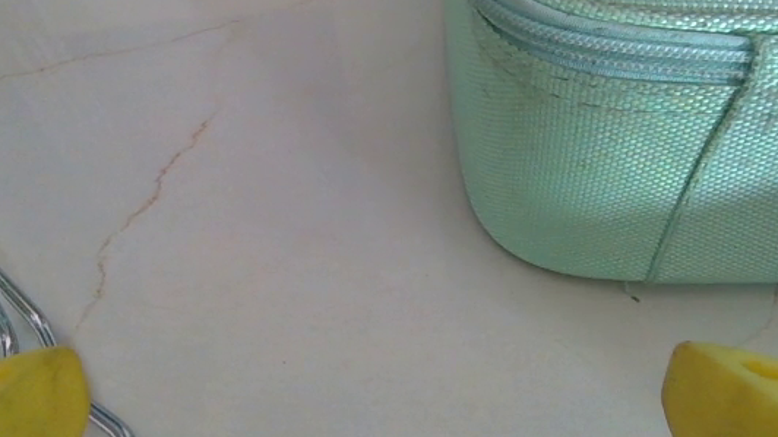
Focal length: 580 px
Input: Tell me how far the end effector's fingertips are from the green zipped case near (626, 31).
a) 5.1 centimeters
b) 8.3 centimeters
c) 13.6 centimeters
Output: b
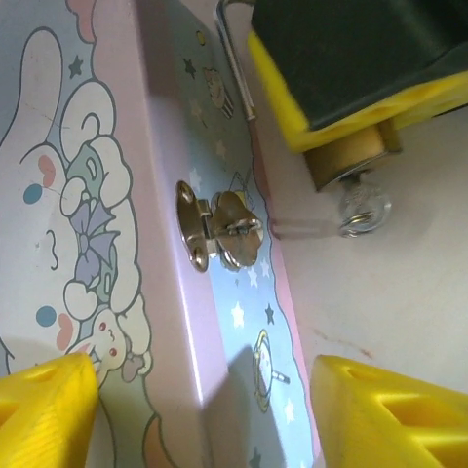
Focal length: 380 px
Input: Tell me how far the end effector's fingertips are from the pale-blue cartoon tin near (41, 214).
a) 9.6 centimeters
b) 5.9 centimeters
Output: b
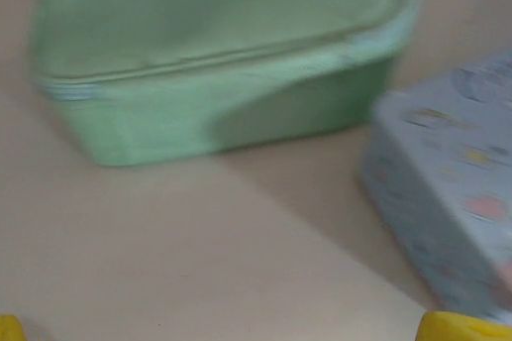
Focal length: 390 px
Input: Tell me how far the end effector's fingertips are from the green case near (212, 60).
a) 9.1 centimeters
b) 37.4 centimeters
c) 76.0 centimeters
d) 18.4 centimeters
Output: d
